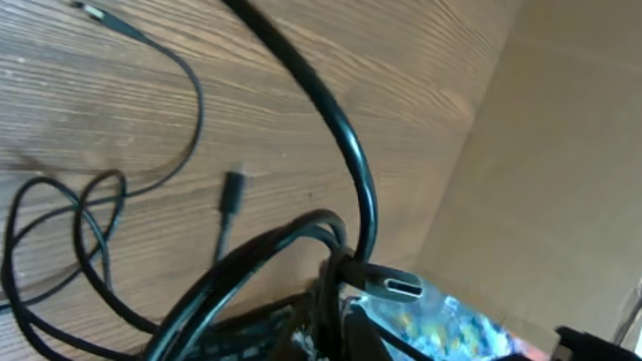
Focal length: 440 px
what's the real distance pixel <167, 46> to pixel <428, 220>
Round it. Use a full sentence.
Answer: In the real scene, pixel <167, 46> and pixel <428, 220> are separated by 81cm, point to point.
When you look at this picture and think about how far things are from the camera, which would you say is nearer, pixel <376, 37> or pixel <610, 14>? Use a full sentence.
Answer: Of pixel <376, 37> and pixel <610, 14>, the one in front from the camera's view is pixel <376, 37>.
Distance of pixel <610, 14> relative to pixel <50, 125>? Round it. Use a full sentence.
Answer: Pixel <50, 125> and pixel <610, 14> are 98cm apart.
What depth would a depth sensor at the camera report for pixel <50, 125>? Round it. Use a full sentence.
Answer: In this image, the depth of pixel <50, 125> is roughly 31cm.
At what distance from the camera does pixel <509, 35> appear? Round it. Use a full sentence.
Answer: Seen from the camera, pixel <509, 35> lies at a depth of 95cm.
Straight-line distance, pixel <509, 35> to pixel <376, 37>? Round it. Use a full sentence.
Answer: From pixel <509, 35> to pixel <376, 37> it is 54cm.
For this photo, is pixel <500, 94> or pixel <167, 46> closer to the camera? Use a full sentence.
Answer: Between pixel <500, 94> and pixel <167, 46>, the one more in the foreground is pixel <167, 46>.
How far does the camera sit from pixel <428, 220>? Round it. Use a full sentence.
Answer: As far as I can tell, pixel <428, 220> is 104cm from the camera.
